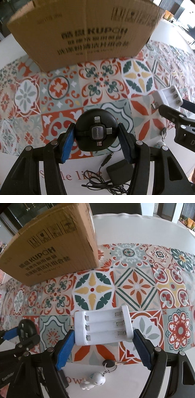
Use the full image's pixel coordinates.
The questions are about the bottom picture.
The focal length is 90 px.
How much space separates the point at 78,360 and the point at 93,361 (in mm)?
30

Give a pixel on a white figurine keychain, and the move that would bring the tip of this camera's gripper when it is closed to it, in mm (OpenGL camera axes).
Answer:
(95, 380), offset (-16, -86, 16)

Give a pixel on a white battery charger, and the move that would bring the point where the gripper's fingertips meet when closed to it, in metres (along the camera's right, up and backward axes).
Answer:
(102, 327), offset (-0.003, 0.011, 0.012)

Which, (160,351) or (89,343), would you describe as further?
(89,343)

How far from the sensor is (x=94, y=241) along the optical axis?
0.526 ft

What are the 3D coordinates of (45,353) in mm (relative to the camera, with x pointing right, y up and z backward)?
(-49, -47, -64)

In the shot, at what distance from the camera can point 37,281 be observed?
21.5 centimetres

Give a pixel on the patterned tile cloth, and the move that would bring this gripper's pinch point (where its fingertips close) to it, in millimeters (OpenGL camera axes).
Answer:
[132,287], offset (59, 71, -46)

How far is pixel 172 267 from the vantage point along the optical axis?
0.167m

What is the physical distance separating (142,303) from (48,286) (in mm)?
224

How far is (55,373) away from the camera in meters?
0.045

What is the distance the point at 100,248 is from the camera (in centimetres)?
22.3

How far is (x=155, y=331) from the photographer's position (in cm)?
13.9

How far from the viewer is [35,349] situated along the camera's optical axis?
0.567 ft

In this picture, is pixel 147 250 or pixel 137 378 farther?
pixel 147 250

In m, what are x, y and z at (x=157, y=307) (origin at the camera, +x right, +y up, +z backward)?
(0.114, -0.013, -0.150)

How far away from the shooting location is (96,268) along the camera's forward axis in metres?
0.203

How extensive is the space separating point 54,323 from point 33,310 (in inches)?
3.33

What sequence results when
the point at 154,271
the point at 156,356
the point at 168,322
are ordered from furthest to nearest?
the point at 154,271 → the point at 168,322 → the point at 156,356
